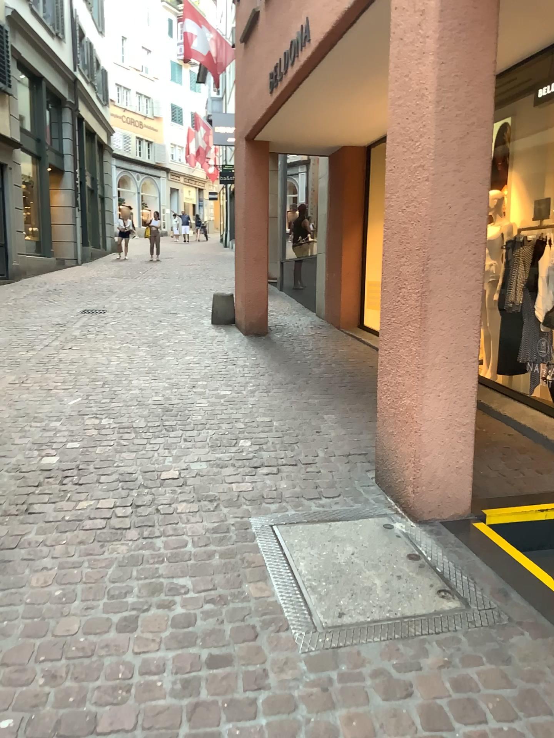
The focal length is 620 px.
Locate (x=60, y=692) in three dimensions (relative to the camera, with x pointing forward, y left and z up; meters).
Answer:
(1.77, 0.62, -0.95)

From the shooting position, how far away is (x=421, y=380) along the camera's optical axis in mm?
2811

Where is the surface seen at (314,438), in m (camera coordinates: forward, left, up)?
(3.87, -0.24, -0.49)

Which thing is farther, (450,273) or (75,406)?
(75,406)

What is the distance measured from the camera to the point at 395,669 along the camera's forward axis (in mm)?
1866

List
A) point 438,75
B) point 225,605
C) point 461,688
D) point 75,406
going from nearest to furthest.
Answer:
point 461,688
point 225,605
point 438,75
point 75,406

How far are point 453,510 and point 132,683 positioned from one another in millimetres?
1662

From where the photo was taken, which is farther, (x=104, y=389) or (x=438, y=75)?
(x=104, y=389)

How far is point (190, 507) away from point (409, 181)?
1820mm

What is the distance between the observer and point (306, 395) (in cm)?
475

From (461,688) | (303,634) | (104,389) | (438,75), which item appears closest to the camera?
(461,688)

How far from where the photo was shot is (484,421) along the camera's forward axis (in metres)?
4.28

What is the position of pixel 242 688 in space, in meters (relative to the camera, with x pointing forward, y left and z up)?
(1.79, 0.10, -0.95)

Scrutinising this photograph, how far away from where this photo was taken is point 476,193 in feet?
8.79

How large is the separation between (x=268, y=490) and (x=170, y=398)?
1753 mm

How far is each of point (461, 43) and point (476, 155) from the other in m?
0.46

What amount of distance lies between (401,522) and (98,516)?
1.40 meters

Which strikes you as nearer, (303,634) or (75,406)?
(303,634)

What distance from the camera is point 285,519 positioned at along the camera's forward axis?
2857 mm

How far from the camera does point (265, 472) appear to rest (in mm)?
3369

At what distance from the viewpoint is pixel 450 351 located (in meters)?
2.77

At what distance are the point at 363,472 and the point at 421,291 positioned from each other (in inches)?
44.6

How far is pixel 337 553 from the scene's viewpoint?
256cm
